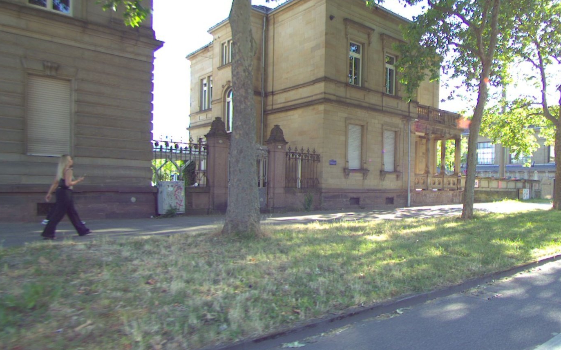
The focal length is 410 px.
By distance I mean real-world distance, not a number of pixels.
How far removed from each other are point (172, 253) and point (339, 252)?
3002 millimetres

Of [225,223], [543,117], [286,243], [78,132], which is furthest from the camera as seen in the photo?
[543,117]

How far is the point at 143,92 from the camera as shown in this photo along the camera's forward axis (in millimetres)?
13193

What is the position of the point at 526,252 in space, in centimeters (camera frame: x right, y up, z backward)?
(541, -165, -843)

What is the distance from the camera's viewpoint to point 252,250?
718cm

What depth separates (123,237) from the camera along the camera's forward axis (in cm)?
832

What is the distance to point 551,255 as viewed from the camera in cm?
834

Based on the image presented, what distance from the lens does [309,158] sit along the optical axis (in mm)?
18397

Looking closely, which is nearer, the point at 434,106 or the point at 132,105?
the point at 132,105

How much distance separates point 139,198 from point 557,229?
42.6 ft

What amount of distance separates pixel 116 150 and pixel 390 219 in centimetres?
874

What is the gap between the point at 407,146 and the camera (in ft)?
69.5

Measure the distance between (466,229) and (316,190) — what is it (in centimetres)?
746

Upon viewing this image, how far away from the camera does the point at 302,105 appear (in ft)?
62.0

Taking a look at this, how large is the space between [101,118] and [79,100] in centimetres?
69

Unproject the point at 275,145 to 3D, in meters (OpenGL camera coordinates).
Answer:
(-0.16, 1.11, -16.20)

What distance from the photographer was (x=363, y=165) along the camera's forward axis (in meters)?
19.3

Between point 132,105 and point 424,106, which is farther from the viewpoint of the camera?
point 424,106

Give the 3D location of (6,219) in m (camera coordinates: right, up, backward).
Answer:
(-7.01, -1.11, -11.08)

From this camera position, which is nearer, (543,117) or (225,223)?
(225,223)

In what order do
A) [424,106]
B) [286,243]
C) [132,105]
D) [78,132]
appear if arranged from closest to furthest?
[286,243] < [78,132] < [132,105] < [424,106]

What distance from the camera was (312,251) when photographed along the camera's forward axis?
24.3 ft

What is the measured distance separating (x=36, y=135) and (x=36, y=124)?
290 millimetres
